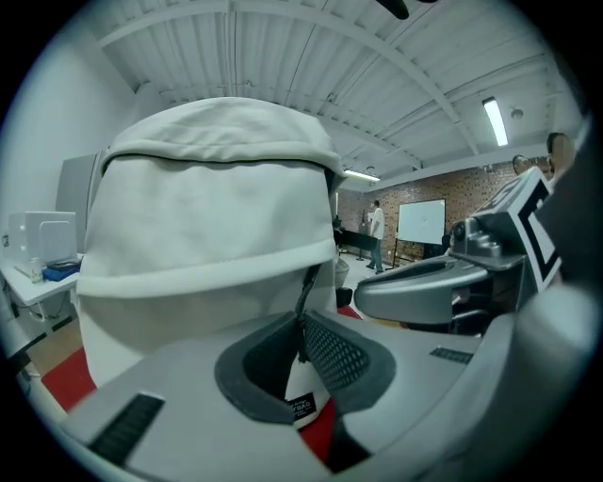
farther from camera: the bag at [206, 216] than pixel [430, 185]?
No
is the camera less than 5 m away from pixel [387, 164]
Yes
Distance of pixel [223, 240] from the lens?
Approximately 9.4 cm.
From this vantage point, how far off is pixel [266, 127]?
Approximately 13.7 cm.
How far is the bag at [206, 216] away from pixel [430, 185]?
Somewhere around 462.7 cm.
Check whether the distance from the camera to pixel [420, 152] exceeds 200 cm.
Yes
